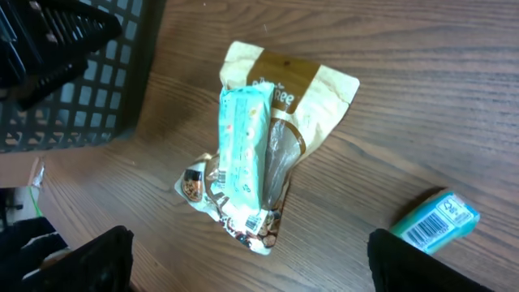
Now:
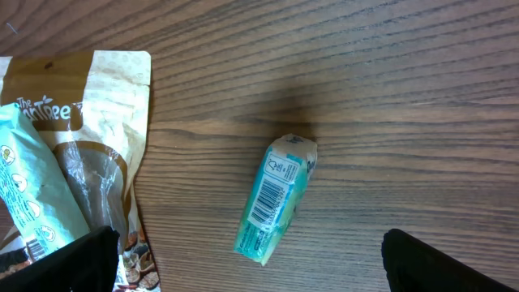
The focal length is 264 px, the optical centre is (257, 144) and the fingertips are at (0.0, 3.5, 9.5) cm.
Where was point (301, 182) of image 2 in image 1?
[466, 229]
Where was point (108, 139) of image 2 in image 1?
[302, 128]
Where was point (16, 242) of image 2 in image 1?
[198, 165]
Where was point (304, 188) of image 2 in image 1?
[465, 234]
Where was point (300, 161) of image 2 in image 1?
[475, 213]
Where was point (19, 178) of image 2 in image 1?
[250, 130]
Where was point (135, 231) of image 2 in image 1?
[281, 200]
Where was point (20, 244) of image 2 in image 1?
[200, 168]
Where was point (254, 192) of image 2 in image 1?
[416, 217]
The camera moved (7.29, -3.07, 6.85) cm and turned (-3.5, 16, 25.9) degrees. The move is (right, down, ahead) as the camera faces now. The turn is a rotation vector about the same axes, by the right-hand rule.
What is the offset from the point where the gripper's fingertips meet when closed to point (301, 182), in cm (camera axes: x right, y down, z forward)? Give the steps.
Same point in image 1: (466, 229)
Lens distortion: small
Without the rotation = (466, 229) rotated by (3.5, -16, -25.9) degrees = (376, 132)
Shift in x = 376 − 301 = 75 px
Pixels from centre = 376 − 257 = 119 px
Depth = (focal length × move right − pixels from centre × move ahead) ÷ shift = (264 × 7.29 − 119 × 6.85) ÷ 75 = (1924.56 − 815.15) ÷ 75 = 1109.41 ÷ 75 = 14.8 cm
Right of the camera = (x − centre x) × depth ÷ focal length = (301 − 257) × 14.8 ÷ 264 = 2.5 cm
Down from the camera = (y − centre y) × depth ÷ focal length = (182 − 144) × 14.8 ÷ 264 = 2.1 cm
From the fingertips = (right, down, depth) − fingertips = (2.5, 2.1, 14.8) − (0.0, 3.5, 9.5) = (2.5, -1.4, 5.3) cm
Would closing now pinch that exact spot? no
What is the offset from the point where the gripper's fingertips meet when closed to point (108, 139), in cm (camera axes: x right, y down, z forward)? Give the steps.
Same point in image 1: (302, 128)
Lens distortion: small
Without the rotation = (302, 128) rotated by (3.5, -16, -25.9) degrees = (215, 111)
Shift in x = 215 − 108 = 107 px
Pixels from centre = 215 − 257 = -42 px
Depth = (focal length × move right − pixels from centre × move ahead) ÷ shift = (264 × 7.29 − (-42) × 6.85) ÷ 107 = (1924.56 − (-287.7)) ÷ 107 = 2212.26 ÷ 107 = 20.7 cm
Right of the camera = (x − centre x) × depth ÷ focal length = (108 − 257) × 20.7 ÷ 264 = -11.7 cm
Down from the camera = (y − centre y) × depth ÷ focal length = (139 − 144) × 20.7 ÷ 264 = -0.4 cm
From the fingertips = (right, down, depth) − fingertips = (-11.7, -0.4, 20.7) − (0.0, 3.5, 9.5) = (-11.7, -3.9, 11.2) cm
Would closing now pinch that exact spot? no
